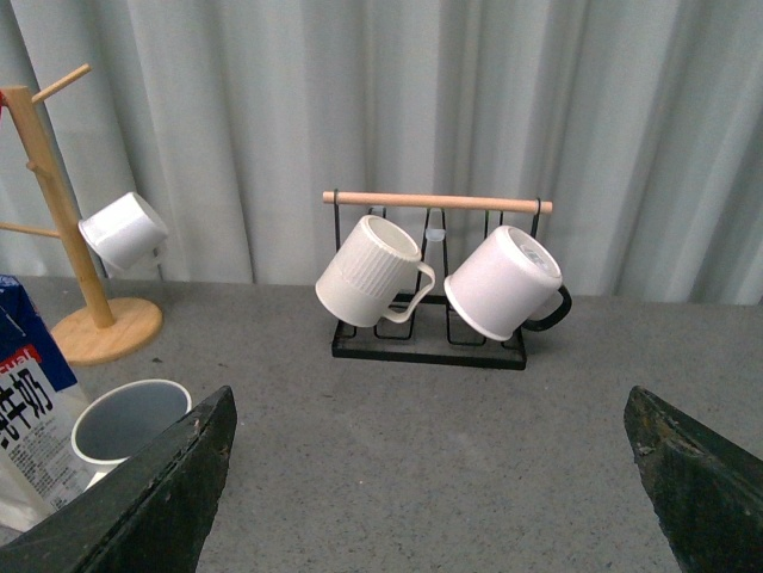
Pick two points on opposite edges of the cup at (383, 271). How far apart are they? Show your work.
Actual span ≈ 11.5 cm
Opposite edges: (347, 323), (409, 235)
Span in the image = √((409 - 347)² + (323 - 235)²) = 108 px
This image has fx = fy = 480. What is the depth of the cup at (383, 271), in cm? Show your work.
Distance from the camera = focal length · actual span / span in the image = 480 · 11.5 / 108 = 51.1 cm
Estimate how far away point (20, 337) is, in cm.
31.2
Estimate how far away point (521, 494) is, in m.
0.402
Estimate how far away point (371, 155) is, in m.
0.629
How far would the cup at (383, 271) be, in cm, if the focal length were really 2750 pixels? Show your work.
Distance from the camera = focal length · actual span / span in the image = 2750 · 11.5 / 108 = 292.8 cm
